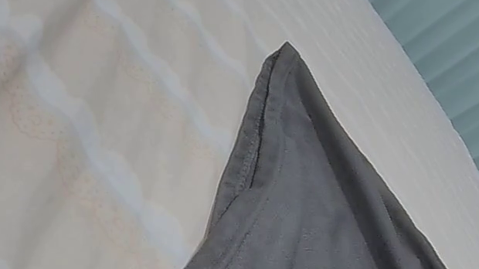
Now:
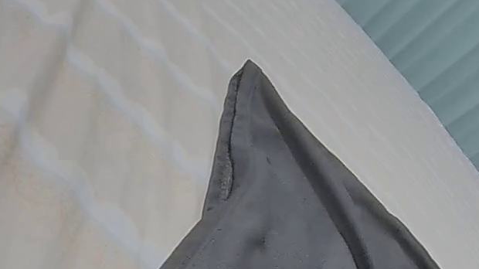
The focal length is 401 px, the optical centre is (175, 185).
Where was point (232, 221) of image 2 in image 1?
[250, 200]
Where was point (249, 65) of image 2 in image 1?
[287, 48]
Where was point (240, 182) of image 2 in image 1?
[270, 166]
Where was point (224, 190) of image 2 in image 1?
[246, 168]
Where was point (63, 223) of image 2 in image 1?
[59, 164]
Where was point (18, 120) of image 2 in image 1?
[27, 48]
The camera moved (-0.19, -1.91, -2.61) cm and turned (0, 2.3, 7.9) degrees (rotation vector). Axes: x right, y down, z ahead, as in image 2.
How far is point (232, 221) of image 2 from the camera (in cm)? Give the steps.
Match in image 1: (250, 200)
Lens distortion: small
Without the rotation = (250, 200) rotated by (0, -2.3, -7.9) degrees = (235, 191)
Disparity in y = 191 - 221 = -30 px
Pixels from centre = 191 - 185 = 6 px
Depth = (focal length * move down - pixels from centre * move ahead) / disparity = (401 * (-1.91) - 6 * (-2.61)) / (-30) = (-765.91 - (-15.66)) / (-30) = -750.25 / (-30) = 25.0 cm
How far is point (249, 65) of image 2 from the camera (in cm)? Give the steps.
Match in image 1: (287, 48)
Lens distortion: too large to triangulate
Depth ≈ 36.1 cm
